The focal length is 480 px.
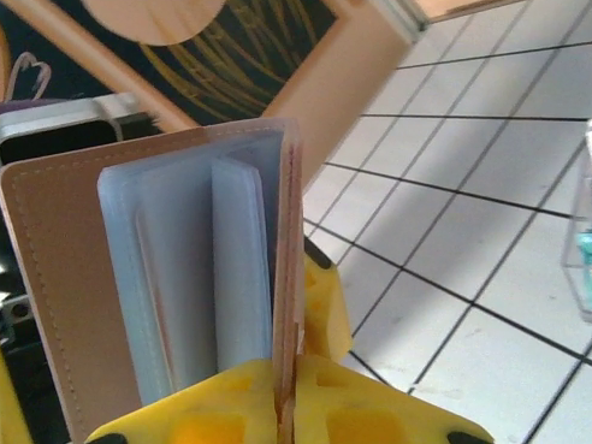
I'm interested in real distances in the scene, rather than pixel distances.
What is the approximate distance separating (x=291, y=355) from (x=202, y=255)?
37mm

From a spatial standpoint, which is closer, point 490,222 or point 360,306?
point 490,222

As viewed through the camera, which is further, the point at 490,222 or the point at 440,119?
the point at 440,119

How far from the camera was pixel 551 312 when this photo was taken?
0.36m

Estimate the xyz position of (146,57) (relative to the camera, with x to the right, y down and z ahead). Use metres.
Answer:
(-0.233, -0.256, 0.719)

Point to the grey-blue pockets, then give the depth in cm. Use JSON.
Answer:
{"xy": [189, 262], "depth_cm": 10.8}

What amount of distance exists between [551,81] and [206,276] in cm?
51.3

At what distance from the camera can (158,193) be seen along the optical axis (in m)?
0.10

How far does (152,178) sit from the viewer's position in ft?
0.32

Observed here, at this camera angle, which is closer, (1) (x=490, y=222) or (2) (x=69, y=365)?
(2) (x=69, y=365)

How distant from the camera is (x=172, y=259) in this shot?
10.5 centimetres

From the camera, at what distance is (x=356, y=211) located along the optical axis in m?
0.63

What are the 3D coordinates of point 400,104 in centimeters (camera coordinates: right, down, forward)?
(15.6, -17.7, 71.5)

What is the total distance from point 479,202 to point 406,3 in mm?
522

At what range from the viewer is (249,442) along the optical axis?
0.202 feet

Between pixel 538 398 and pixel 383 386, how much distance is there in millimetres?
307

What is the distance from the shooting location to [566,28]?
53.5 centimetres

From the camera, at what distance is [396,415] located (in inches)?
2.71
